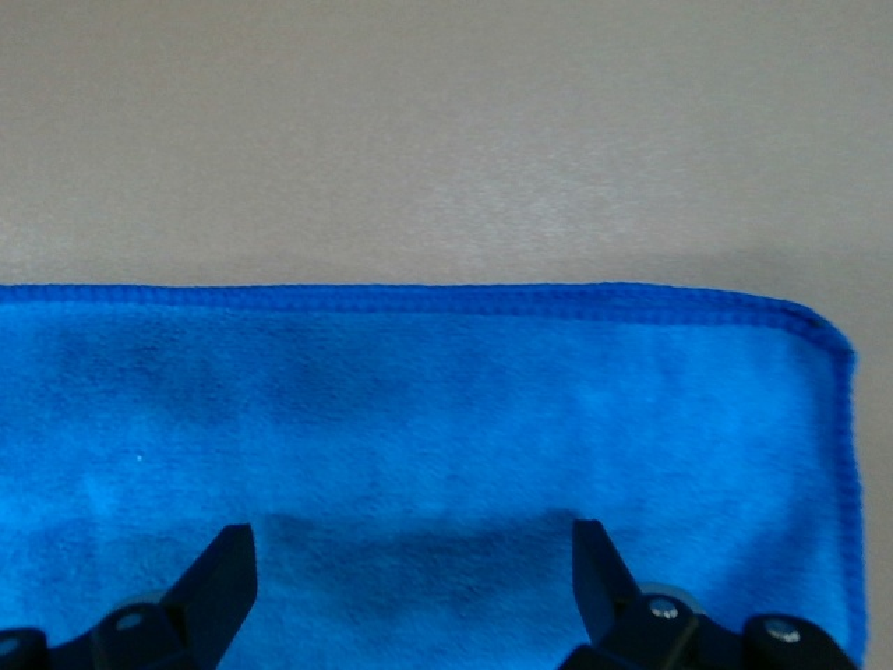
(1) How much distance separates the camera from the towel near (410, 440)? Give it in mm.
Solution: 148
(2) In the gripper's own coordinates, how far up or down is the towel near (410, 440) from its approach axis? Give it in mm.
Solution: 33 up
